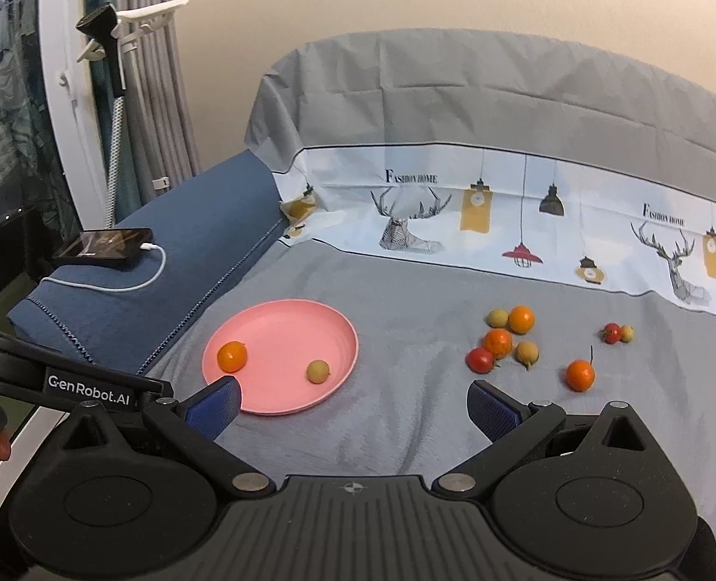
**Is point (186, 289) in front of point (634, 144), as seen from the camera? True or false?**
true

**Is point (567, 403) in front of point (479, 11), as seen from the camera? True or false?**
true

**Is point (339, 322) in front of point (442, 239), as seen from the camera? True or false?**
true

